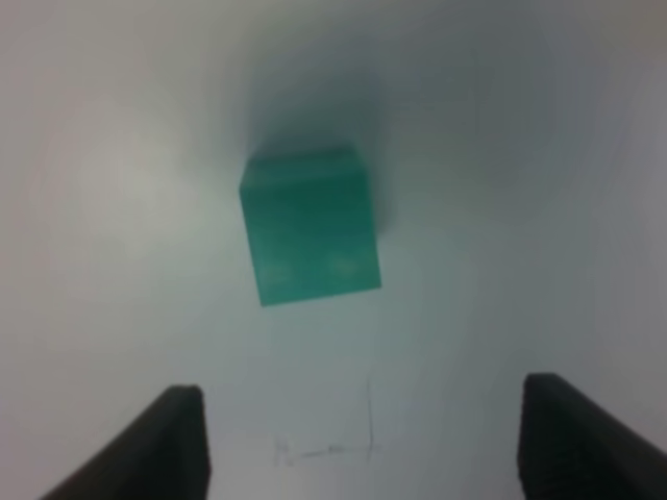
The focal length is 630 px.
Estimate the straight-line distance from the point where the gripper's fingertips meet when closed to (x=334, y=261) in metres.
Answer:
0.086

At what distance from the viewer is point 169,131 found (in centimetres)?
22.5

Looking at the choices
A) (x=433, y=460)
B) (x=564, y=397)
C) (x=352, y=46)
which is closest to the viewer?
(x=564, y=397)

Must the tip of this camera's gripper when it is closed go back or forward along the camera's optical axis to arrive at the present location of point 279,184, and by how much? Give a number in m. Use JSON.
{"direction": "forward", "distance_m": 0.074}

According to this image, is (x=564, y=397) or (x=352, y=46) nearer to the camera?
(x=564, y=397)

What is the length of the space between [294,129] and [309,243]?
0.051m

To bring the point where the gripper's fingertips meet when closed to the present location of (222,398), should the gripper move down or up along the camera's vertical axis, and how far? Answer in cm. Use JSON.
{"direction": "down", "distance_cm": 3.0}

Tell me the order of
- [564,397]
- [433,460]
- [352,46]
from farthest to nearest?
[433,460] > [352,46] > [564,397]

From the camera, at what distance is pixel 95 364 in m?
0.249

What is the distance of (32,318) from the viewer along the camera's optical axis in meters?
0.242

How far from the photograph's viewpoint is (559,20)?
22.4cm

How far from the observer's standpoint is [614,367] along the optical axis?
267 millimetres

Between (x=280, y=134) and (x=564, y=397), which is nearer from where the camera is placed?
(x=564, y=397)

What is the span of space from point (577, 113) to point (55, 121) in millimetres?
186

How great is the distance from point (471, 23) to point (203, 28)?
92mm

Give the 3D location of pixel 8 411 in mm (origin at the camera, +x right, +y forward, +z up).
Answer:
(-128, 252, -63)

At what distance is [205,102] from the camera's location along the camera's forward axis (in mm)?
223

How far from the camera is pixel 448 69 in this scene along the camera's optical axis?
0.226m

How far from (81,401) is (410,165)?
0.519ft

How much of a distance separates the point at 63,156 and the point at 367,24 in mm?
116

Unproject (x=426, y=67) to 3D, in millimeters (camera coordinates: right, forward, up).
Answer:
(32, 226, 65)

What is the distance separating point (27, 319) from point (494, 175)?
18.4 cm

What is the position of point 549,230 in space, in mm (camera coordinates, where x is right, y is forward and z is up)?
(83, 247, 8)

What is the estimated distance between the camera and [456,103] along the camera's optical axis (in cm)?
23.0

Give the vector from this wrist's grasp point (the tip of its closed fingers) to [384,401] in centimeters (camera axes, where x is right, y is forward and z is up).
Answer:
(1.8, 14.4, -3.3)

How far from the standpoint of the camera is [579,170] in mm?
241

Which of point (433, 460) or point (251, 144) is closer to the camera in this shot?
point (251, 144)
